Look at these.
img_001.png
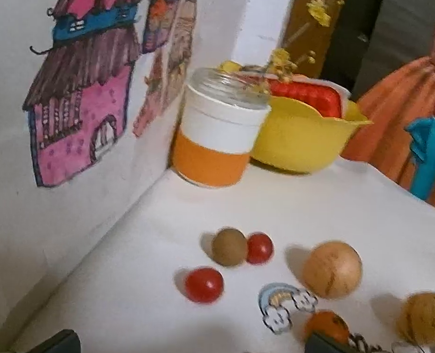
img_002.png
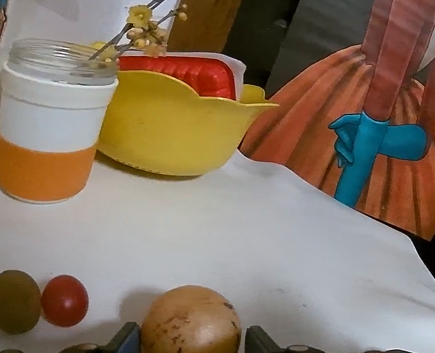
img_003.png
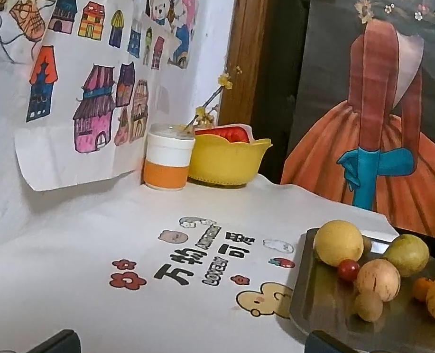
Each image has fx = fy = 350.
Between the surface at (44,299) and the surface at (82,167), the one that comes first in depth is the surface at (44,299).
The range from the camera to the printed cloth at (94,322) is 212 mm.
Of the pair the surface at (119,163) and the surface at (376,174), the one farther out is the surface at (376,174).
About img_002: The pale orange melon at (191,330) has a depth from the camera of 134 mm.
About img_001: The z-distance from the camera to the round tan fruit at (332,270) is 242 mm.
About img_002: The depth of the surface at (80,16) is 311 mm.
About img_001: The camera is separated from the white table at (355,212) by 411 mm.
